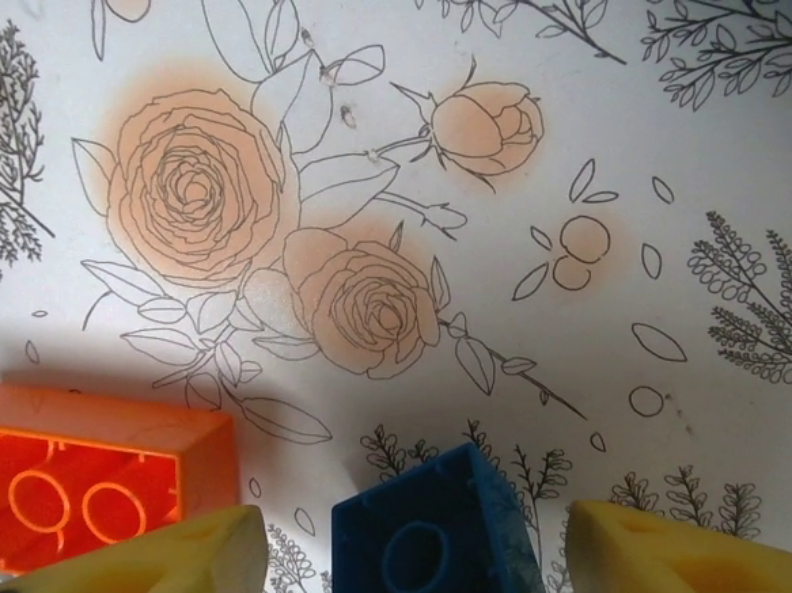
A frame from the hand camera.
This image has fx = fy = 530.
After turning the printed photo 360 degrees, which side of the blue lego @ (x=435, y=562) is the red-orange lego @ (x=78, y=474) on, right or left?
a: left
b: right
a
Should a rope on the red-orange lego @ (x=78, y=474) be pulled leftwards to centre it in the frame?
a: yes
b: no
b
